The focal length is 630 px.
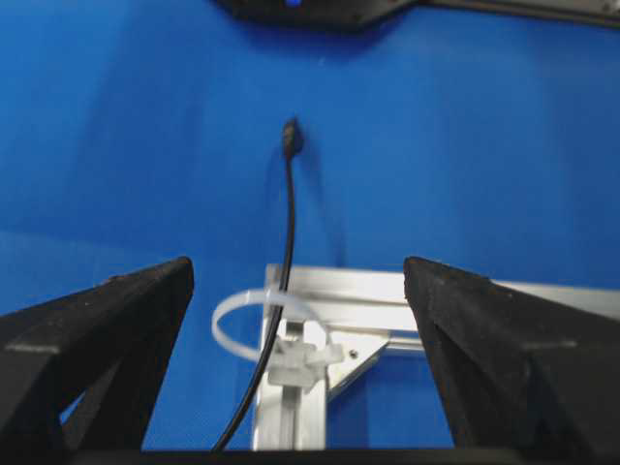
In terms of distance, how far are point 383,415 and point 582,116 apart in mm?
264

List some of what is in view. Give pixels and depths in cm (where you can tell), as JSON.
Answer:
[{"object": "plug", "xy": [290, 136], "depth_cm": 35.3}, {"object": "wire", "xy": [283, 282]}]

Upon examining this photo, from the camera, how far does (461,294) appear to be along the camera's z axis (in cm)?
11.8

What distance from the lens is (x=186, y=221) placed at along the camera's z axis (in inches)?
13.31

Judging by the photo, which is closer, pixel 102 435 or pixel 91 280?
pixel 102 435

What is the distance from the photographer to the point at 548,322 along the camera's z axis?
103 millimetres

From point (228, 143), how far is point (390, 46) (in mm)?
151

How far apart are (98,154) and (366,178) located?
15.5 cm

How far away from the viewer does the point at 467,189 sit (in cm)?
37.7

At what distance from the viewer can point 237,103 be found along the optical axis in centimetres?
39.6

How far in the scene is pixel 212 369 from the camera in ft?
0.956

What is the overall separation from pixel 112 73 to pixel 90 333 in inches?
13.19

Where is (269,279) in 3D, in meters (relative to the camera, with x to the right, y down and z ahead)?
(-0.017, 0.018, 0.295)

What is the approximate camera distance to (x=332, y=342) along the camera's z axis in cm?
26.1

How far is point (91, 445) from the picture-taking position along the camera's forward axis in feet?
0.379

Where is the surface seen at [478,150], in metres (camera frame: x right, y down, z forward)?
(0.108, -0.057, 0.397)

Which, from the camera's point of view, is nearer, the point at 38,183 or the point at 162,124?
the point at 38,183

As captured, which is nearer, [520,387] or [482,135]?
[520,387]
